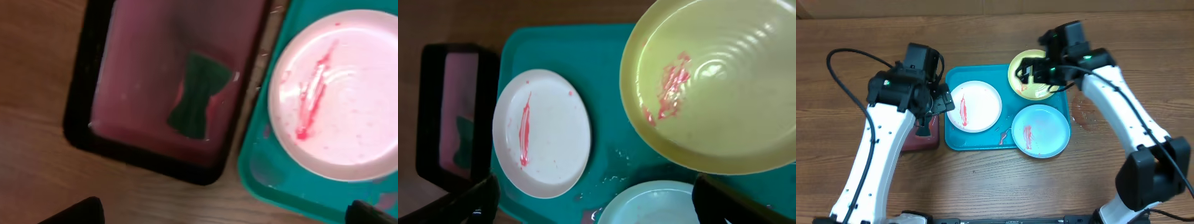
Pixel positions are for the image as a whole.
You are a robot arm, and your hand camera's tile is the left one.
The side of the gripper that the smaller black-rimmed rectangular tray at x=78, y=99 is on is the left.
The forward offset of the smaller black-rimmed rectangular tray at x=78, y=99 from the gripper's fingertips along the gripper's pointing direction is 7.7 inches.
